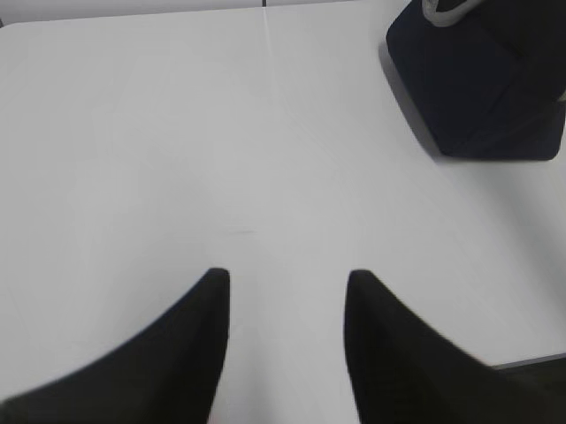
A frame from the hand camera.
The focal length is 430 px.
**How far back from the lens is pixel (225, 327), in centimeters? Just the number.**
11.5

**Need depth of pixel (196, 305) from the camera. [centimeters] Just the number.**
9.3

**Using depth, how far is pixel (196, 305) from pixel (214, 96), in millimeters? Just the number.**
417

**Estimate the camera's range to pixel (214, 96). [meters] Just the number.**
0.483

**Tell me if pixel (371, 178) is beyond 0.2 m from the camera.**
yes

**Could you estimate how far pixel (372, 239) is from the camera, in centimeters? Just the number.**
36.3

